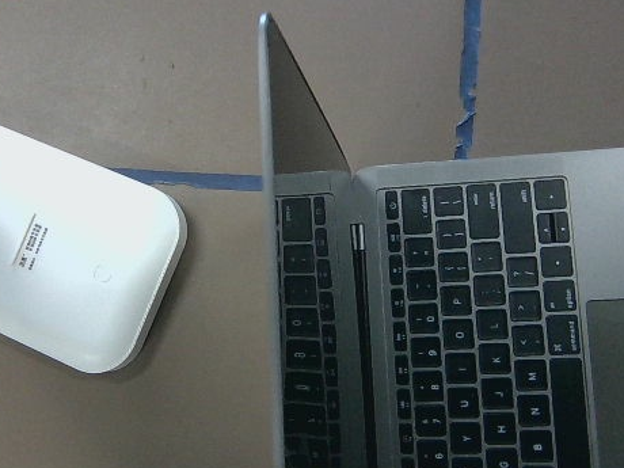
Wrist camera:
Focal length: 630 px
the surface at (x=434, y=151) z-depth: 38.3cm
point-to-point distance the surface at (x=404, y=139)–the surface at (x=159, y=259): 16.5cm
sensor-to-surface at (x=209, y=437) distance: 37.5cm
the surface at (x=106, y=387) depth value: 38.7cm
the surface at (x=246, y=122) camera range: 40.2cm
